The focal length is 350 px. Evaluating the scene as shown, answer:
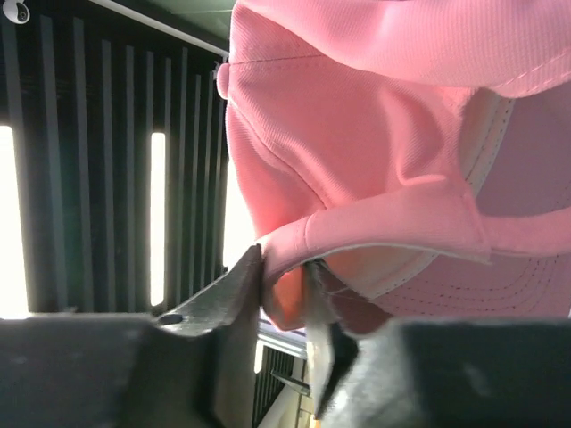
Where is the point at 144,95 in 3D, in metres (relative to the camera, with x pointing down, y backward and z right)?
(-0.699, -2.027, -0.822)

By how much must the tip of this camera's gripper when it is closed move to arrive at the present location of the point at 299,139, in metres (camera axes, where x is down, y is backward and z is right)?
(-0.048, 0.005, 0.008)

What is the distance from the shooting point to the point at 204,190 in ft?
8.73

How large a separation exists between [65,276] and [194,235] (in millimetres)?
1007

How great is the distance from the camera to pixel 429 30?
100mm

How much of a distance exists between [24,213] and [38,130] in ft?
1.22

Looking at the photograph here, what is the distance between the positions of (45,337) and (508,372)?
4.3 cm

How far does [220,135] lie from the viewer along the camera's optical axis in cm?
270.8

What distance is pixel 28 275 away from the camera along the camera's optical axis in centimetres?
160.6

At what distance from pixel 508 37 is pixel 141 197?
86.82 inches

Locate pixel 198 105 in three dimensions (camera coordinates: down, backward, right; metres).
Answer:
(-0.769, -2.440, -0.610)

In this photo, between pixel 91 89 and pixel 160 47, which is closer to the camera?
pixel 91 89

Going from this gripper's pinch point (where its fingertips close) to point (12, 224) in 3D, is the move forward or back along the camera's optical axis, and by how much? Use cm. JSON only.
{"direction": "forward", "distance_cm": 131.8}

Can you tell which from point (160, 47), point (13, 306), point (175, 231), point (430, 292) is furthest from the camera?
point (175, 231)

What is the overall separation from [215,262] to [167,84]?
1473 mm

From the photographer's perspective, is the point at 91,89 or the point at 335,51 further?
the point at 91,89

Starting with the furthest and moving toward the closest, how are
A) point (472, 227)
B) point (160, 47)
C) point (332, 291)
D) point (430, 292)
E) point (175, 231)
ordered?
point (175, 231)
point (160, 47)
point (430, 292)
point (472, 227)
point (332, 291)

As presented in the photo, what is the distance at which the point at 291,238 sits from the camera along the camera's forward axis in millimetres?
126

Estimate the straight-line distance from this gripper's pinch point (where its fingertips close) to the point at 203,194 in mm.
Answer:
2594

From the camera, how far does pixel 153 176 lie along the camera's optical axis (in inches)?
84.28

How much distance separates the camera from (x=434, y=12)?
0.10m

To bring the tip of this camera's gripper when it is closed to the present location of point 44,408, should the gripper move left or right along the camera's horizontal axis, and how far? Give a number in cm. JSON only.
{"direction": "left", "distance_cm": 1.9}

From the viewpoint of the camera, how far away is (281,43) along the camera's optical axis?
0.14m

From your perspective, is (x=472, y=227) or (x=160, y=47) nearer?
(x=472, y=227)

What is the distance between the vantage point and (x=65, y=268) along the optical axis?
5.681 ft

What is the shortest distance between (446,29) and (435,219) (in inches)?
2.24

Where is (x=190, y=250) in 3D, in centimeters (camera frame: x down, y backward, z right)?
(26.4, -262.6, -71.5)
